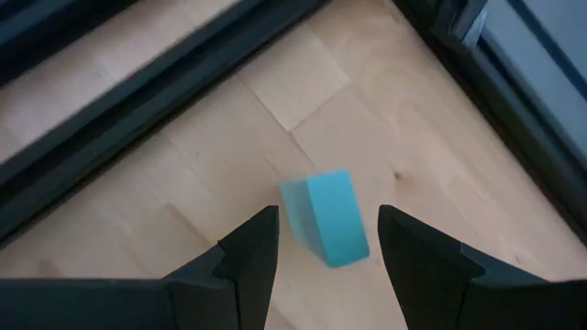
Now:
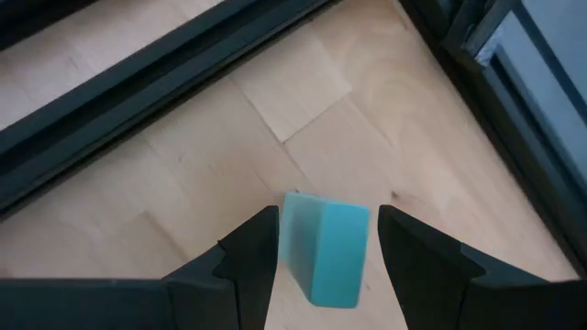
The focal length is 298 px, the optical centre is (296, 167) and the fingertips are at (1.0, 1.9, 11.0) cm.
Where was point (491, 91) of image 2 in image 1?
[483, 74]
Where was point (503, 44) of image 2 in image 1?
[489, 26]
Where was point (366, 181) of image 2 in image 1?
[369, 164]
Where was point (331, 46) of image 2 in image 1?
[329, 42]
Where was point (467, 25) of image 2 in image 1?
[452, 10]
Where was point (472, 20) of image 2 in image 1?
[457, 5]
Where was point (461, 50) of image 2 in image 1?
[450, 36]
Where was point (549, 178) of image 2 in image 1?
[549, 154]
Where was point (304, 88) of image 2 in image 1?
[305, 82]
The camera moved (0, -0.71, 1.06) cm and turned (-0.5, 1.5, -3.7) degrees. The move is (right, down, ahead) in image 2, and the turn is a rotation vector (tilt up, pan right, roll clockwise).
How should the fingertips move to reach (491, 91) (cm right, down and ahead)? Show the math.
Same point in image 1: (483, 74)
Lens distortion: small
Without the rotation = (483, 74) rotated by (0.5, -1.5, 3.7) degrees = (478, 85)
Disparity in x = 478 - 491 = -13 px
Pixels from centre = 478 - 296 = 182 px
Depth = (focal length * move right - pixels from centre * move ahead) / disparity = (298 * 0 - 182 * 1.06) / (-13) = (0 - 192.92) / (-13) = -192.92 / (-13) = 14.8 cm
Right of the camera ~ 9.8 cm
Down from the camera ~ -3.9 cm
Offset = (right, down, depth) - fingertips = (9.8, -3.9, 14.8) - (1.0, 1.9, 11.0) = (8.8, -5.8, 3.8) cm
Is that point where the fingertips would close? no
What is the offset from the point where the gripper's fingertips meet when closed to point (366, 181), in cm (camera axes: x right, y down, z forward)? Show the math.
Same point in image 1: (369, 164)
Lens distortion: small
Without the rotation = (369, 164) rotated by (0.5, -1.5, 3.7) degrees = (361, 166)
Disparity in y = 166 - 181 = -15 px
Pixels from centre = 166 - 167 = -1 px
Depth = (focal length * move down - pixels from centre * move ahead) / disparity = (298 * (-0.71) - (-1) * 1.06) / (-15) = (-211.58 - (-1.06)) / (-15) = -210.52 / (-15) = 14.0 cm
Right of the camera = (x - centre x) * depth / focal length = (366 - 296) * 14.0 / 298 = 3.3 cm
Down from the camera = (y - centre y) * depth / focal length = (181 - 167) * 14.0 / 298 = 0.7 cm
Offset = (right, down, depth) - fingertips = (3.3, 0.7, 14.0) - (1.0, 1.9, 11.0) = (2.3, -1.2, 3.0) cm
Is that point where the fingertips would close? no
